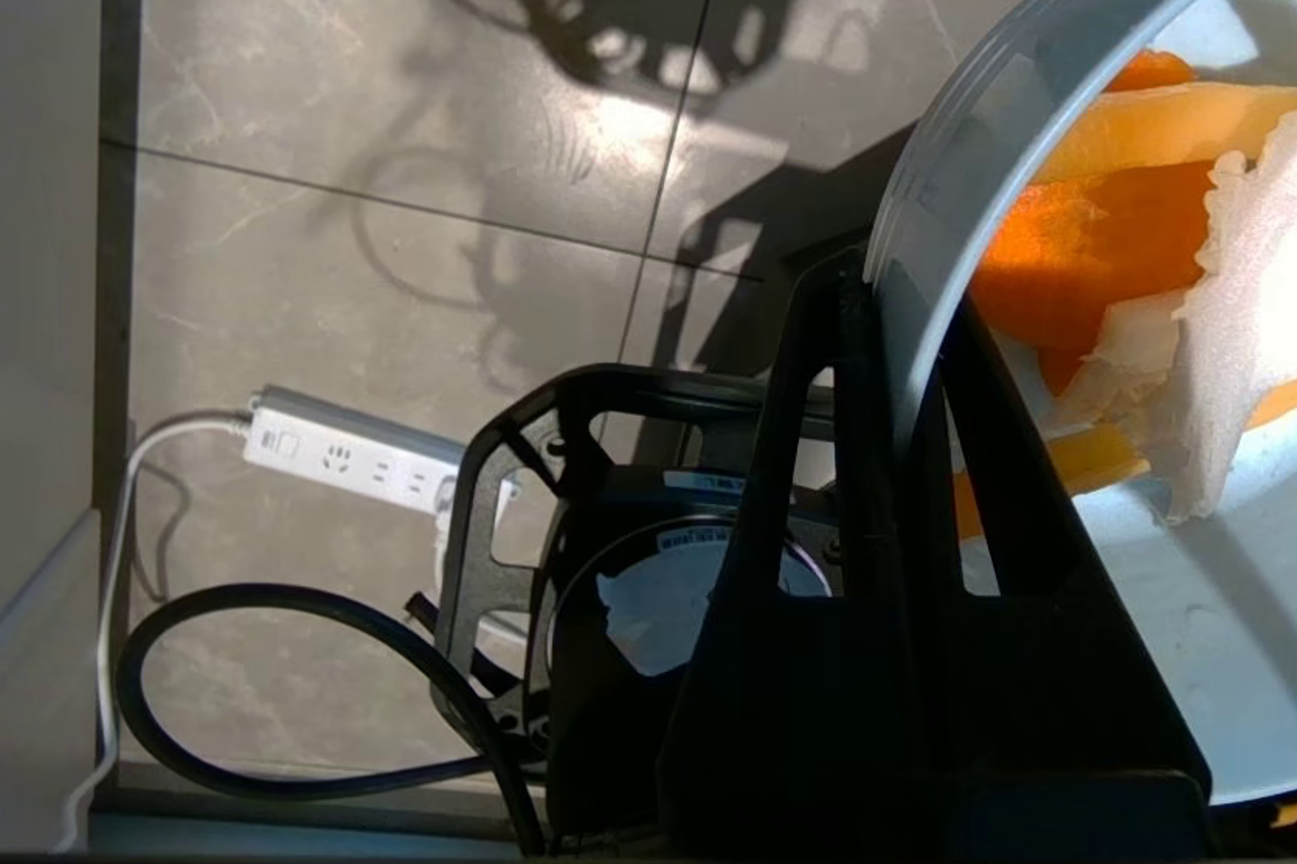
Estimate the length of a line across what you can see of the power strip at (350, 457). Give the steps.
Real size: about 6.4 cm
Edge pixels: (341, 489), (363, 415)
Size in pixels = sqrt((363 - 341)^2 + (489 - 415)^2) = 77 px
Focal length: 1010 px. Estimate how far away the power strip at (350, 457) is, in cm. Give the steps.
Distance from the camera = focal length * real size / size in pixels = 1010 * 6.4 / 77 = 83.9 cm
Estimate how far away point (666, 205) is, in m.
0.801
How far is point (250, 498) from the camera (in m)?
0.860
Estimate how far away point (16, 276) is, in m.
0.561
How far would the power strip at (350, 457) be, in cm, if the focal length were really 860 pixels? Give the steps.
Distance from the camera = focal length * real size / size in pixels = 860 * 6.4 / 77 = 71.5 cm
